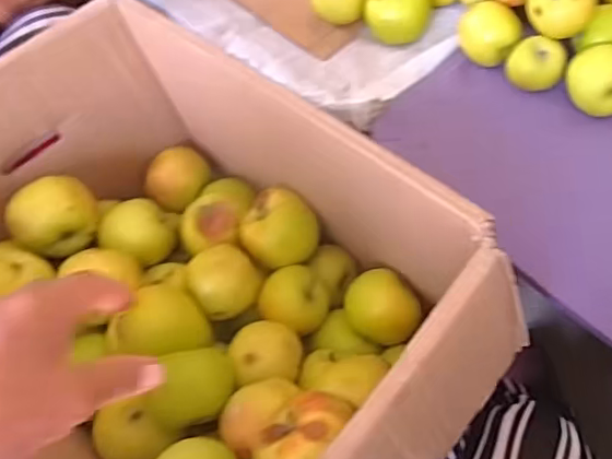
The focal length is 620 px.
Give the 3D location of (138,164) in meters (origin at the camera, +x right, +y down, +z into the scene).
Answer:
(-0.165, -0.070, 0.676)

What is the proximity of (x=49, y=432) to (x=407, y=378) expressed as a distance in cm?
16.9

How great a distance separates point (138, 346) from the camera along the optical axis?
513mm

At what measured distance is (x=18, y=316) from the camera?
1.031 ft

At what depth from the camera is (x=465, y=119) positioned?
0.564m

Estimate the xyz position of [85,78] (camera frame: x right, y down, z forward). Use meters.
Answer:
(-0.189, -0.137, 0.585)

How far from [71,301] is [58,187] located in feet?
0.881

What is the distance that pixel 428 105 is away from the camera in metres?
0.575

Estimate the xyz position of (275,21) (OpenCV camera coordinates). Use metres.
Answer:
(-0.030, -0.233, 0.687)

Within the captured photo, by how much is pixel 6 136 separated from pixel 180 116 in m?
0.159

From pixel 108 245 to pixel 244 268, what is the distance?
0.133m

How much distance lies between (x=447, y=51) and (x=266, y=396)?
1.205ft

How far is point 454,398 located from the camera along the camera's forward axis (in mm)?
404

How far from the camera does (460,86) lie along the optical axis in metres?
0.581

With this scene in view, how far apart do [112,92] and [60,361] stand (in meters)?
0.359

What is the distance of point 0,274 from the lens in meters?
0.521

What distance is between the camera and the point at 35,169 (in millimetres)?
610

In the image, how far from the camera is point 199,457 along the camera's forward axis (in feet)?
1.432
